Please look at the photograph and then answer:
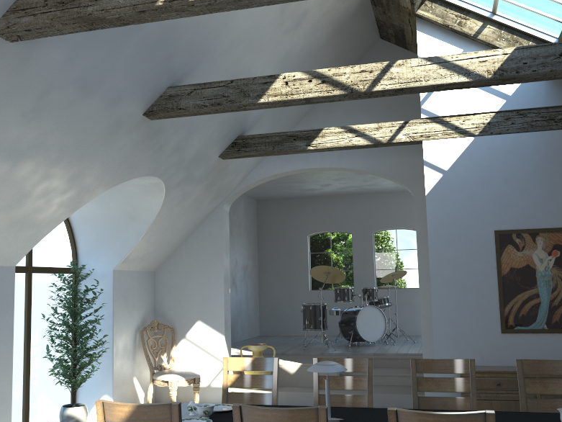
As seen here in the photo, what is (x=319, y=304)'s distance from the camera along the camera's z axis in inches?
440

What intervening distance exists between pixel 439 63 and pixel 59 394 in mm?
5621

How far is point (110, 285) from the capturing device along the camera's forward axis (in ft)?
25.5

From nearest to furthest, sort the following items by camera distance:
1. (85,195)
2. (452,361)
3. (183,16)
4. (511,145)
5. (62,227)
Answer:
(183,16) → (452,361) → (85,195) → (511,145) → (62,227)

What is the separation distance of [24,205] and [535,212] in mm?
4922

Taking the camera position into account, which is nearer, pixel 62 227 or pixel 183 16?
pixel 183 16

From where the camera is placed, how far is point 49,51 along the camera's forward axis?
4.19 m

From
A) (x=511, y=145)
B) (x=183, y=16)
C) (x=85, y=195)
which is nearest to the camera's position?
(x=183, y=16)

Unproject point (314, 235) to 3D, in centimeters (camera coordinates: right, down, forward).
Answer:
(73, 53, 1378)

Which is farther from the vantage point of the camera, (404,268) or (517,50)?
(404,268)

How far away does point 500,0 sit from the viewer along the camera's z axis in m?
6.41

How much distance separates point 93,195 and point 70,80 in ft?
5.61

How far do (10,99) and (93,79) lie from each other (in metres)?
0.68

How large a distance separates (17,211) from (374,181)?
25.1 ft

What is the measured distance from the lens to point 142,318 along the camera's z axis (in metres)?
8.48

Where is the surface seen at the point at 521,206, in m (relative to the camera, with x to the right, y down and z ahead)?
(2.47, -0.05, 6.62)

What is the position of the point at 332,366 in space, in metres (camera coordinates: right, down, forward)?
(0.31, 0.94, 3.87)

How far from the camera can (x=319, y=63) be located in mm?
7638

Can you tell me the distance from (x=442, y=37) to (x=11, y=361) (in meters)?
5.50

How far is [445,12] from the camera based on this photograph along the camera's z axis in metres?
6.92

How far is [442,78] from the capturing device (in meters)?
5.00

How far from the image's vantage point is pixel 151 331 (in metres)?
8.47

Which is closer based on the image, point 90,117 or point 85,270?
point 90,117
